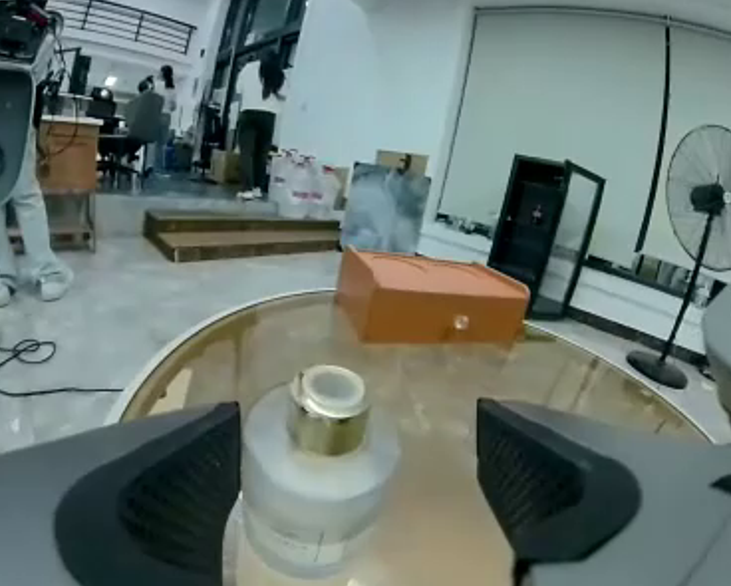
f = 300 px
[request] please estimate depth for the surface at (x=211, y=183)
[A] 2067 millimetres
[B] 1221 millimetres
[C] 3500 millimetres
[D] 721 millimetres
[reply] C
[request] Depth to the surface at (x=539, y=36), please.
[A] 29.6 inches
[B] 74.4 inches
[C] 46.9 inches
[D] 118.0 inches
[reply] B
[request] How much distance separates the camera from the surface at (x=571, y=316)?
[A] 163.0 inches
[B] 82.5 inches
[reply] B
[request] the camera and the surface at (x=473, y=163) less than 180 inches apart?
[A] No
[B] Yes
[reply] B
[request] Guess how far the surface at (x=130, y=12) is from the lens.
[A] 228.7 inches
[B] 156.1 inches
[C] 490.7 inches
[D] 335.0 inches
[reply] B
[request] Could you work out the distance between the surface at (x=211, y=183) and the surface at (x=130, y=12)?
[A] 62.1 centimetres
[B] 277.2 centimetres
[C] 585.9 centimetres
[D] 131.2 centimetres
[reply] C
